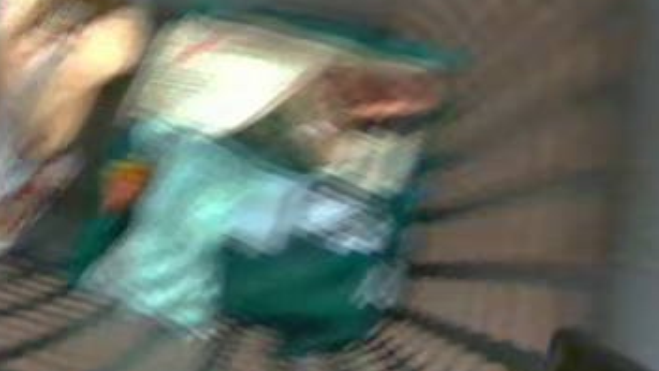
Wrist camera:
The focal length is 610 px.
Query: Is the spot at (635, 92) farther from the camera than the spot at (337, 85), or is it the other way around? Reply in plain English.
Result: Of the spot at (635, 92) and the spot at (337, 85), the camera is farther from the spot at (337, 85).
Query: What's the distance from my viewpoint to the spot at (609, 207)? Reply in plain English.
Result: The camera depth at the spot at (609, 207) is 242 millimeters.
Query: Determine the distance from the spot at (395, 47) to the spot at (85, 126). Reply in plain English.
Result: In the real scene, the spot at (395, 47) and the spot at (85, 126) are separated by 235 millimeters, point to point.
Query: the spot at (395, 47) further than 200 millimeters from cam
Result: yes
Query: Please tell me the depth of the spot at (283, 132) as seen from the camera. Reply in plain English.
Result: From the look of it, the spot at (283, 132) is 408 millimeters from the camera.
Query: From the spot at (609, 207), how far is the spot at (283, 132)? Reply in plain English.
Result: The Euclidean distance from the spot at (609, 207) to the spot at (283, 132) measures 217 millimeters.
